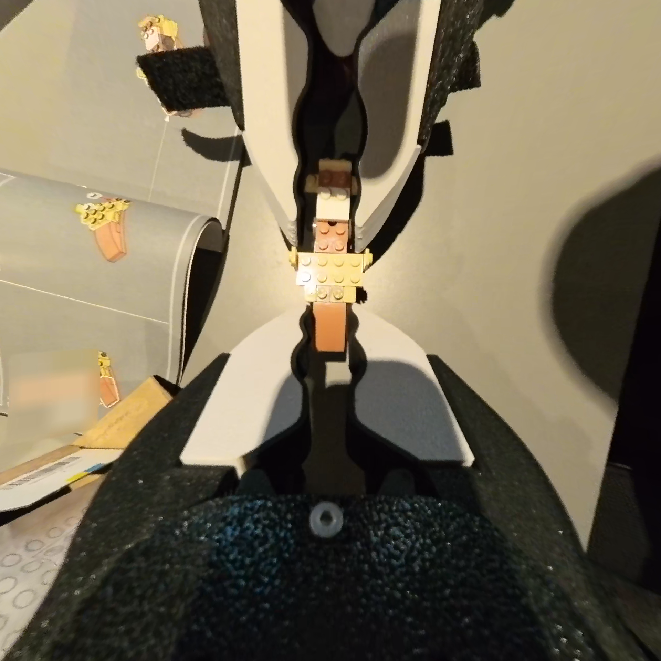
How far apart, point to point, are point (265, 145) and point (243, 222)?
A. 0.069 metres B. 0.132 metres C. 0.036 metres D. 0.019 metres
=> A.
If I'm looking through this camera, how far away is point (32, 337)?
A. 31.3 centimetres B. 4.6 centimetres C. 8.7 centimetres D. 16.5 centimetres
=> D.
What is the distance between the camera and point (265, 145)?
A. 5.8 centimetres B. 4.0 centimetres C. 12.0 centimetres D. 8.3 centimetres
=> C.
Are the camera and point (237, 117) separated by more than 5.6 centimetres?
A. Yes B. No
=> A.
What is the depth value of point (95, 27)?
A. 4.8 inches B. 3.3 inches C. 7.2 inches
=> C.
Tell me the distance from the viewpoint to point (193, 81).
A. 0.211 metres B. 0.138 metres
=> B.
